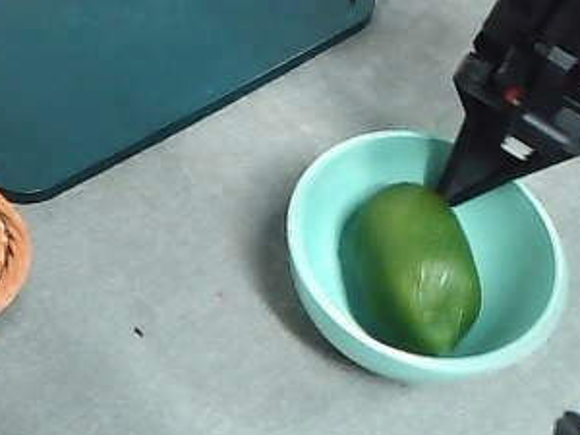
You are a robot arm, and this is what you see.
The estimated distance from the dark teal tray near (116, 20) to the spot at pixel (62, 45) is 3.7 centimeters.
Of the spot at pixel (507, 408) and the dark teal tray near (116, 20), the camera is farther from the dark teal tray near (116, 20).
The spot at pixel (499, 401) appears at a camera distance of 40.8 centimeters.
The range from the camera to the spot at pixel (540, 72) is 38.0 centimeters.
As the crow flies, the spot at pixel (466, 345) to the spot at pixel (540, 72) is 12.2 centimeters.
